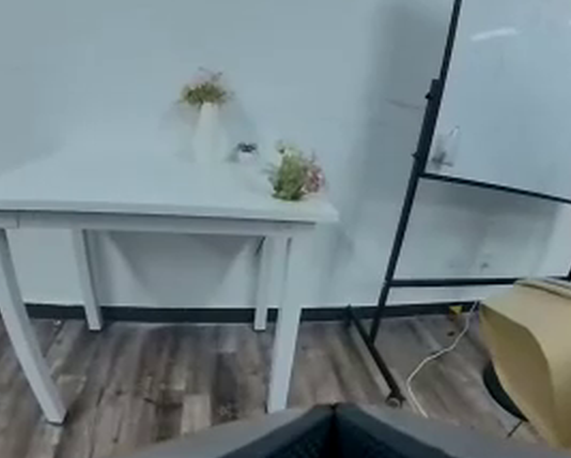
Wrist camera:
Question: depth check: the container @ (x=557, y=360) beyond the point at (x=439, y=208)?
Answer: no

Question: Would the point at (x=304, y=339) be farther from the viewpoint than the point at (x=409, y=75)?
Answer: yes

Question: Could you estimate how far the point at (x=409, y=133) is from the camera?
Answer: Somewhere near 1.3m.

